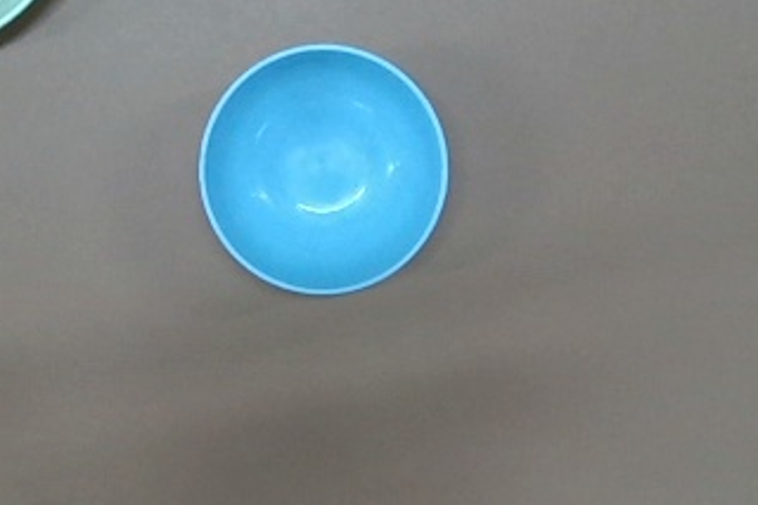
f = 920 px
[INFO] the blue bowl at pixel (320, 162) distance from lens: 21.2 in
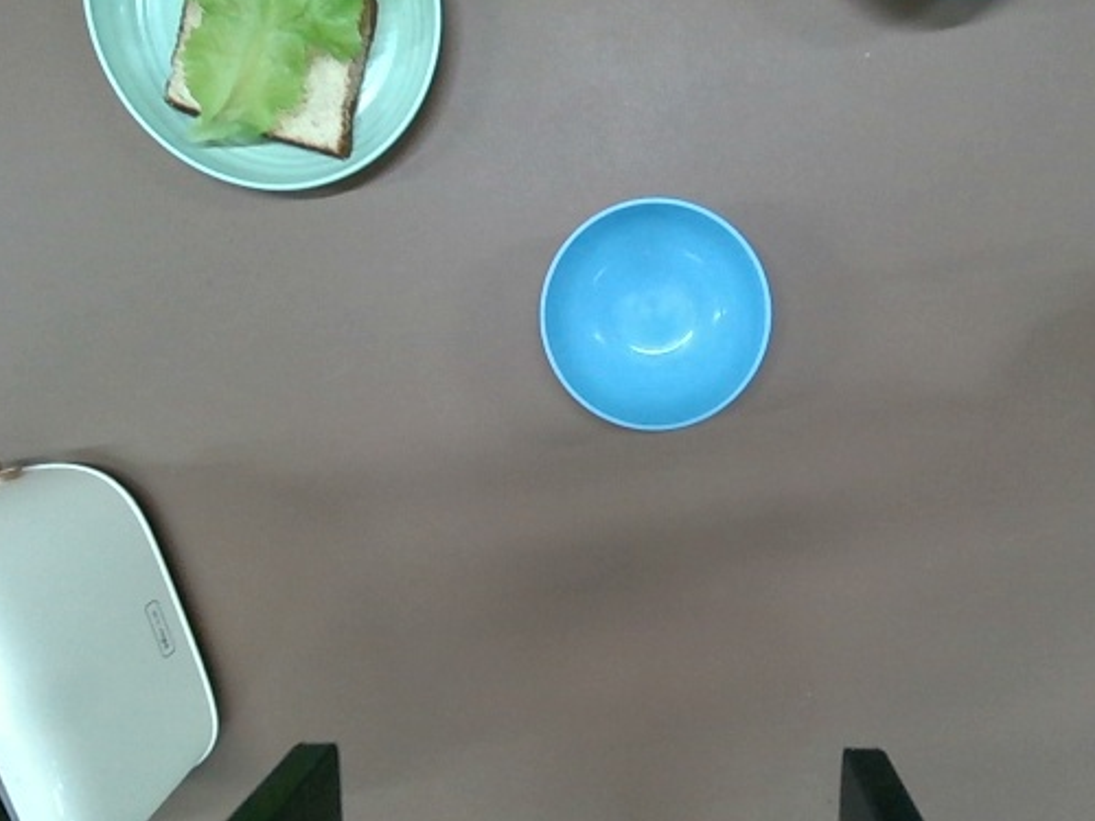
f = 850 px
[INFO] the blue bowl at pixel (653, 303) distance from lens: 21.1 in
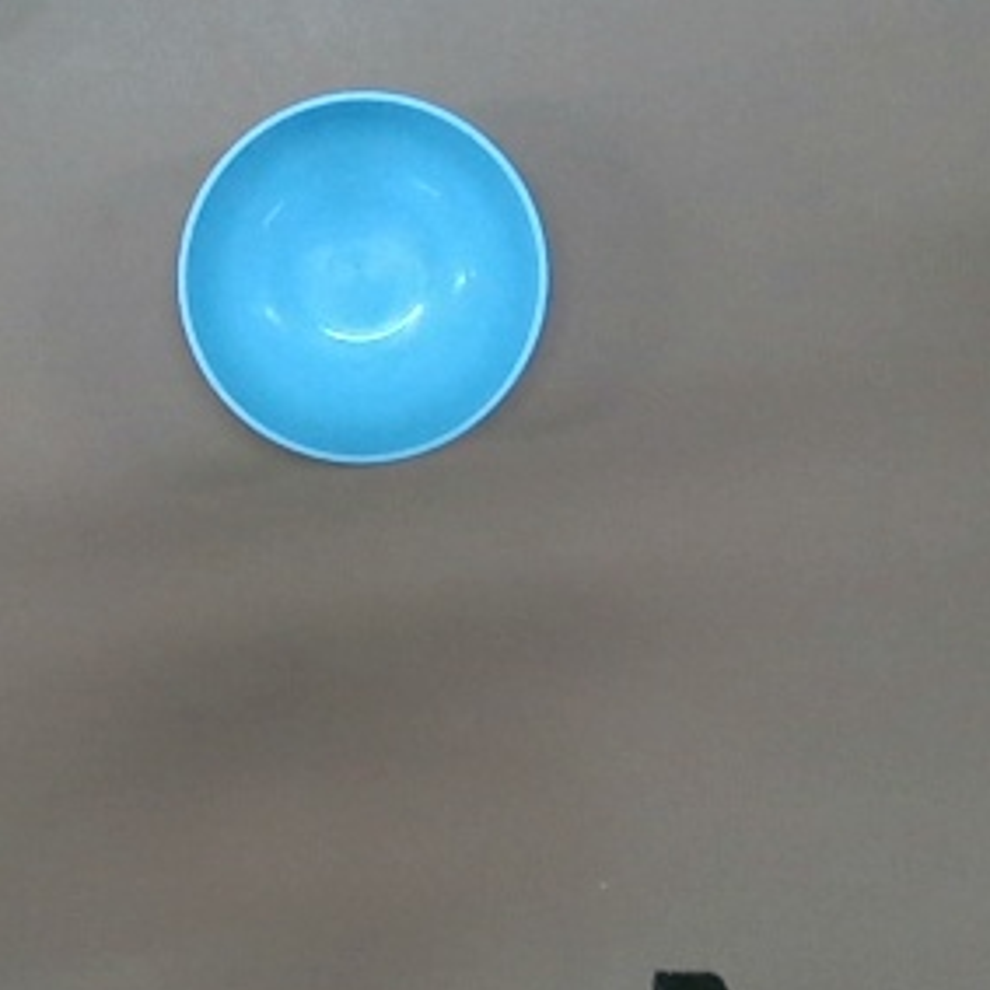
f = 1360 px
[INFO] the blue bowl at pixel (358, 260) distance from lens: 21.1 in
